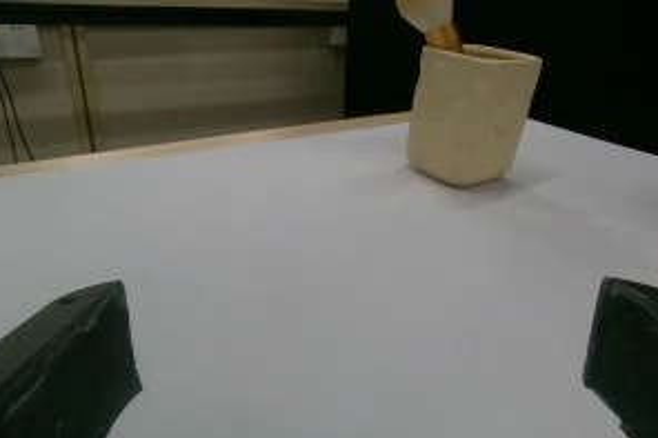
Prompt: Were the cup exchanged with an item placed at the very middle of the picture, in which direction, left or right, would the item be carried?
Response: right

Prompt: If you ran np.flipud on the photo, which side would the cup appear on, right or left?
Response: right

